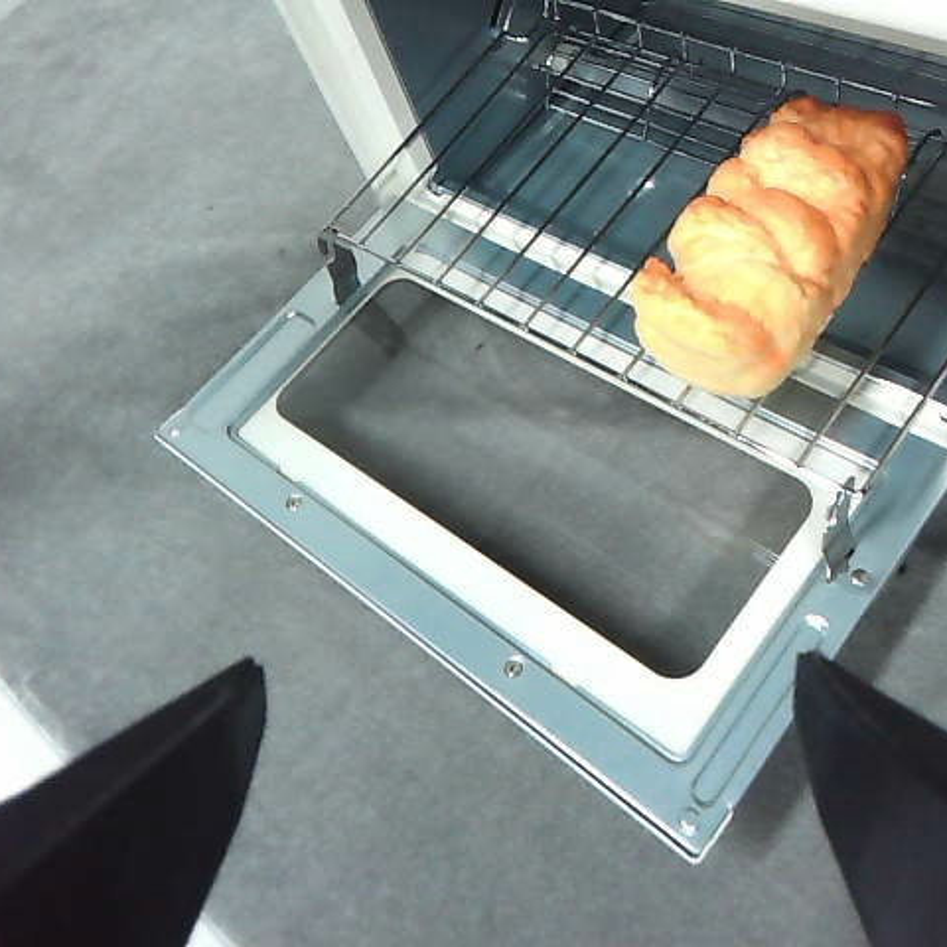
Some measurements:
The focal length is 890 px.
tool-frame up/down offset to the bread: 3.6 cm up.
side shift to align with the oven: 3.7 cm to the right.
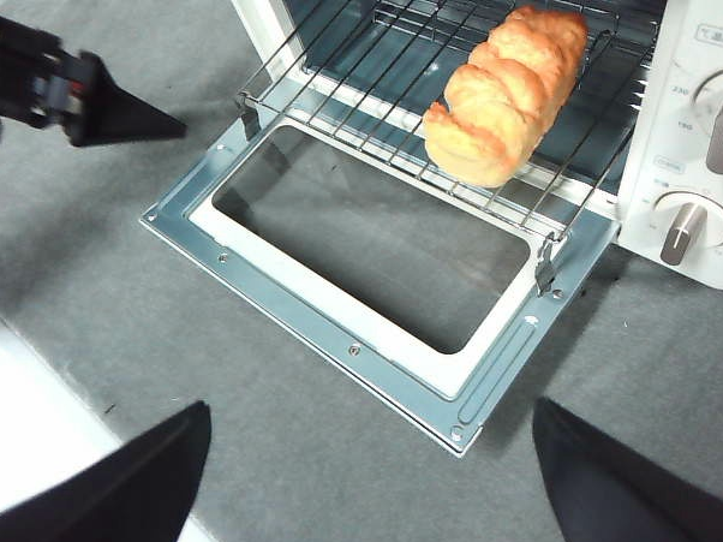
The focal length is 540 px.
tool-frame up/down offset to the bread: 6.2 cm up.
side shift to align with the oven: 3.9 cm to the right.
